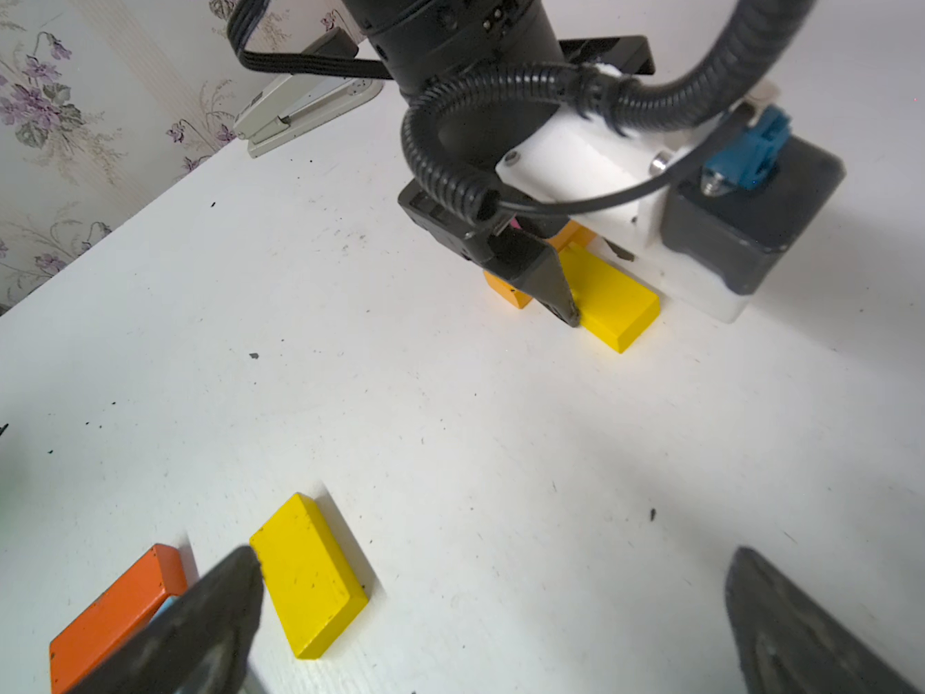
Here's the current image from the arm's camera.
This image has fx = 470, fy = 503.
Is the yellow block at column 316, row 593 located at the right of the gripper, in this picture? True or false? false
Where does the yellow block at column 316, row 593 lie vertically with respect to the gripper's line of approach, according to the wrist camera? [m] 0.103 down
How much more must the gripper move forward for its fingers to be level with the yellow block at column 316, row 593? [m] 0.063
